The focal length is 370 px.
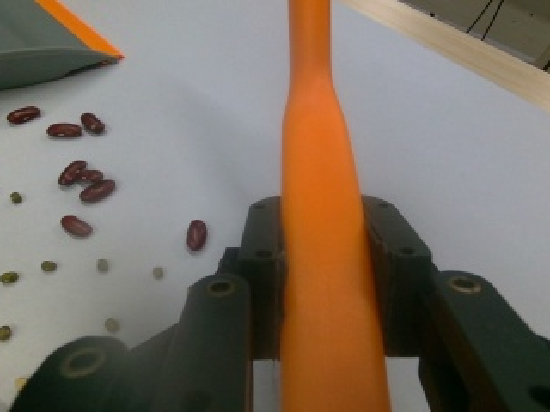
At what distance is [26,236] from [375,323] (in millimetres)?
151

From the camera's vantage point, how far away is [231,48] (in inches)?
10.23

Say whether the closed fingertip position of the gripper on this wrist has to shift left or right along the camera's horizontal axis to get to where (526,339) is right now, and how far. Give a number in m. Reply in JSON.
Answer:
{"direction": "right", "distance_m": 0.026}

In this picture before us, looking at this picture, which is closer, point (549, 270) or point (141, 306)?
point (141, 306)

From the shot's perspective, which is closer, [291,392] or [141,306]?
[291,392]

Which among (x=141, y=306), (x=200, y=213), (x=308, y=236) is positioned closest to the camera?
(x=308, y=236)

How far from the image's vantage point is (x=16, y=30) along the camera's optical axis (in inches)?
9.41

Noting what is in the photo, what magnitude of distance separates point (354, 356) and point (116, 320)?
0.104 m

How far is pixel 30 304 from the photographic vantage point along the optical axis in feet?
0.468

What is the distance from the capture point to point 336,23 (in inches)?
11.68

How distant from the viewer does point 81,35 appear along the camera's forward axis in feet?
0.794

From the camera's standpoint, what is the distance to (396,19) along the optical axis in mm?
349

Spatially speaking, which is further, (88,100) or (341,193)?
(88,100)

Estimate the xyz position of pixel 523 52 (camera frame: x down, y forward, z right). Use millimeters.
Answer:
(-482, 1138, 777)

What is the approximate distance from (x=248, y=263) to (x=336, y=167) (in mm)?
33

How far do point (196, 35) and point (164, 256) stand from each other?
0.179 metres

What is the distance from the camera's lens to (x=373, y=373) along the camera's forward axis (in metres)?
0.071

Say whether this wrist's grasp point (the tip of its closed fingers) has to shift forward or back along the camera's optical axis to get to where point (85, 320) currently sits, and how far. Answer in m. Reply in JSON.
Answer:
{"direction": "forward", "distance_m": 0.029}

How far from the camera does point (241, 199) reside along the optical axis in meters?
0.182

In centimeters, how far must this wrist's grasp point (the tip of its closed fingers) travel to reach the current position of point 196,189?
8.8

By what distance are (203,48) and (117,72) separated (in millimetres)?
60

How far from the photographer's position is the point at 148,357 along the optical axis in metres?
0.064

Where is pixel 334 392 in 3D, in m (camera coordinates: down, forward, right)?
(0.035, 0.069, 0.011)

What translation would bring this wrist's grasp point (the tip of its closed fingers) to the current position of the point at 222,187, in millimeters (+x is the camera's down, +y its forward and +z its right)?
(-15, 74, -38)

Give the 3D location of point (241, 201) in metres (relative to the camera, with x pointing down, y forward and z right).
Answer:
(-0.002, 0.182, -0.016)

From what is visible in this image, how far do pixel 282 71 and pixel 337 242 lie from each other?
194 millimetres

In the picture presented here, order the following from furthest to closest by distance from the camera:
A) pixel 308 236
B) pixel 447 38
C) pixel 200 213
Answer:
pixel 447 38, pixel 200 213, pixel 308 236
